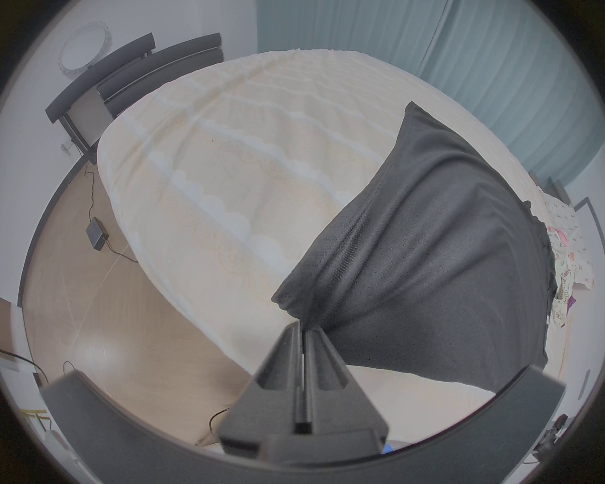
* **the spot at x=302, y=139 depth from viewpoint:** 15.5 centimeters
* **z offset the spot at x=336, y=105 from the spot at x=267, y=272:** 9.5 centimeters
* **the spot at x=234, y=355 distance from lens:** 9.0 centimeters
